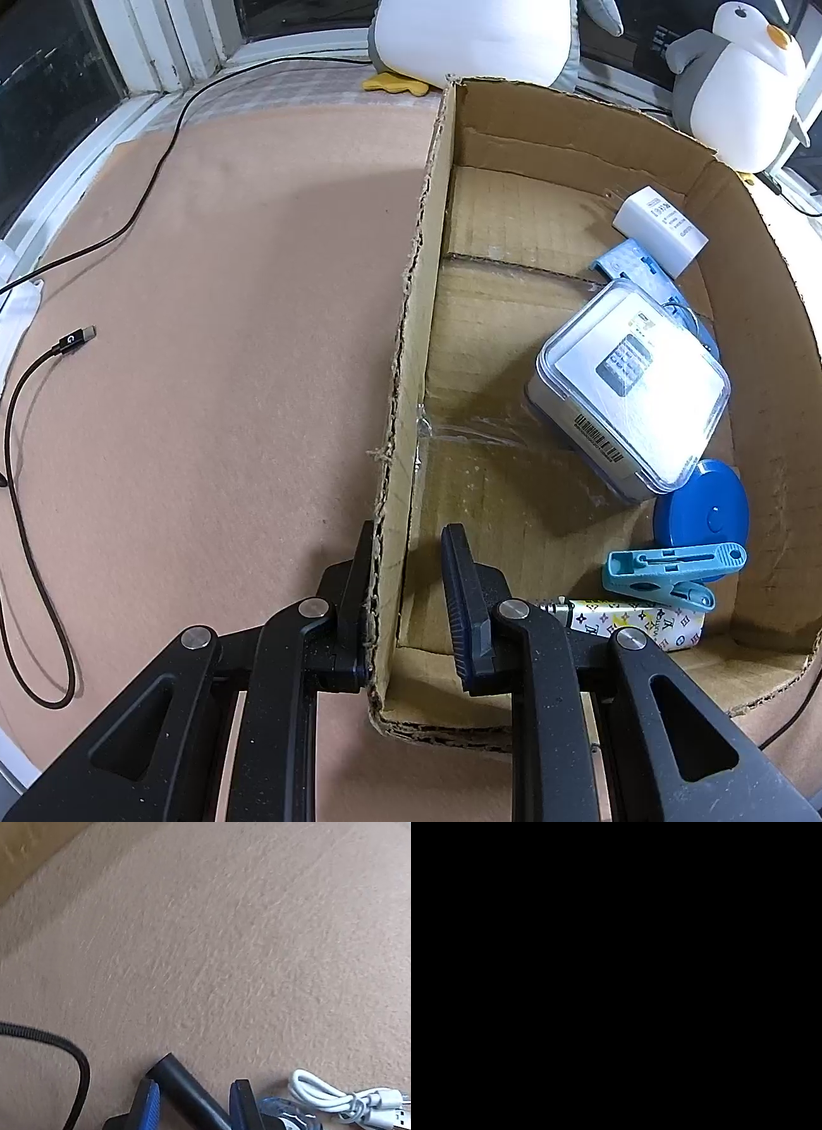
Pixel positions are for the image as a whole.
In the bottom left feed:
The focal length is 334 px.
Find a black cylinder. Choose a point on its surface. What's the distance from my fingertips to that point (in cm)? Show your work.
Where the fingertips would meet: pixel (195, 1096), depth ≈ 12.9 cm
Black cylinder: pixel (191, 1105), depth ≈ 14.3 cm
Ahead = object depth − fingertip depth = 14.3 − 12.9 = 1.4 cm
Right of the fingertips ≈ -0.1 cm
Down from the fingertips ≈ 0.8 cm
Straight-line distance = √(ahead² + right² + down²) = √(1.4² + (-0.1)² + 0.8²) = 1.6 cm
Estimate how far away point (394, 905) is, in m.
0.18
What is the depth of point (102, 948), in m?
0.17
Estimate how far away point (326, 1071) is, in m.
0.16
